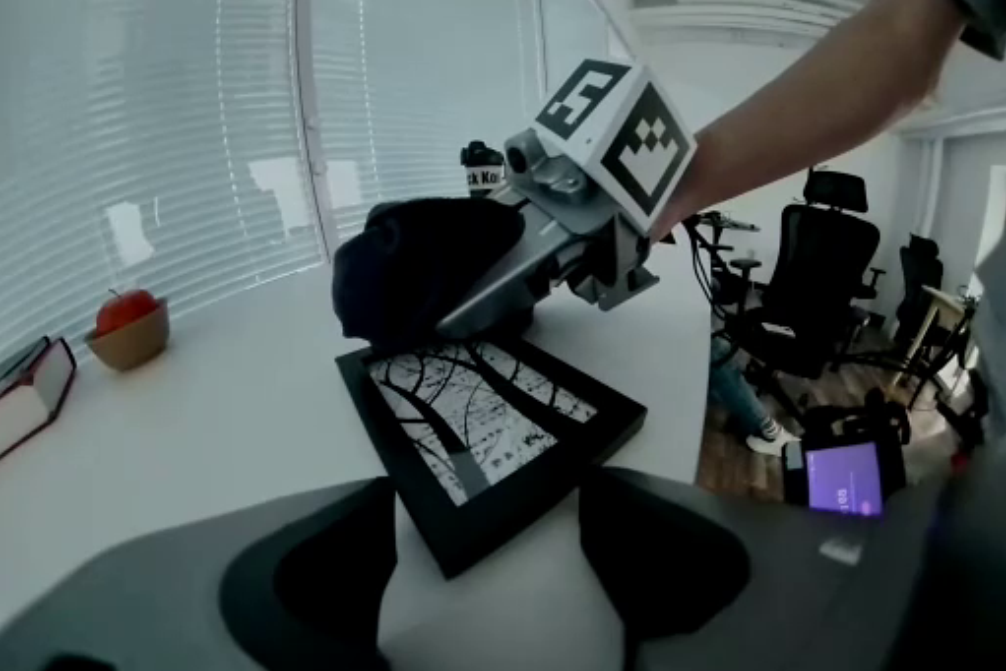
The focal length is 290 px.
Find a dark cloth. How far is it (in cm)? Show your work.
Location: (420, 252)
Endpoints: (349, 336), (467, 199)
Span in the image = sqrt((467 - 349)^2 + (336 - 199)^2) = 181 px
Physical span: about 10.4 cm
Depth = focal length * physical span / span in the image = 290 * 10.4 / 181 = 16.7 cm
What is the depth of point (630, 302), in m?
0.298
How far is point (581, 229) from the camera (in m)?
0.146
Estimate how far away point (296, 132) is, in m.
0.481
